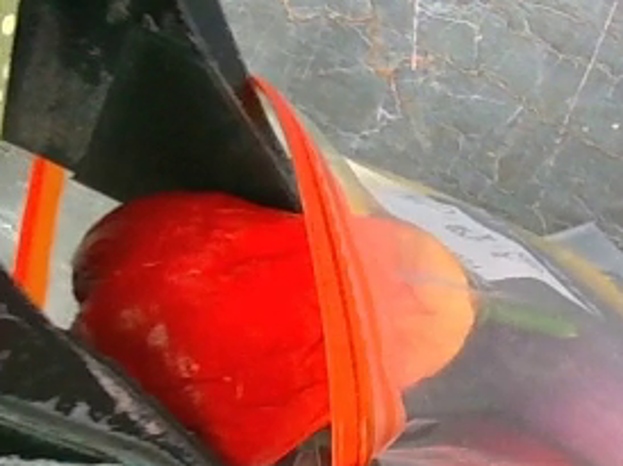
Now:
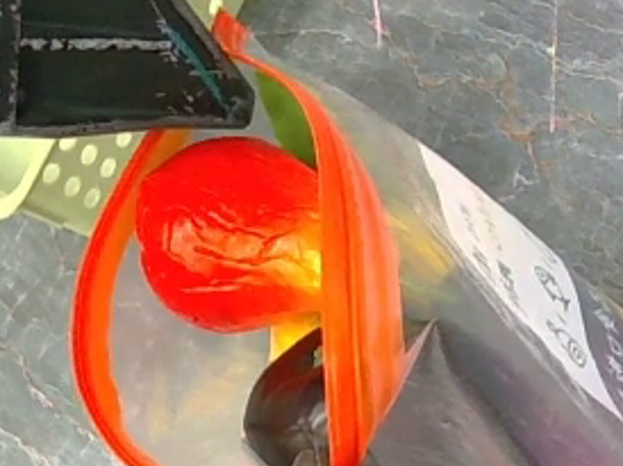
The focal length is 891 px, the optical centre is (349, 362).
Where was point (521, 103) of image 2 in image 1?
[386, 41]
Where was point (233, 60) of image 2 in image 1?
moved
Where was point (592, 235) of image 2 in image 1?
[448, 168]
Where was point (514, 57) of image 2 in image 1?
out of view
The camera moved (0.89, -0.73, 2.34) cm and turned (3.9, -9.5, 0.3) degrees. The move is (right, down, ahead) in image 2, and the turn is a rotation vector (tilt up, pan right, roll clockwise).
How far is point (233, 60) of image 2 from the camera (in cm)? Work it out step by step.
Same point in image 1: it moved, so can't triangulate
Depth ≈ 25.6 cm
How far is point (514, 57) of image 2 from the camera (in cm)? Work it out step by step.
Same point in image 1: out of view, so can't triangulate
Depth ≈ 37.6 cm
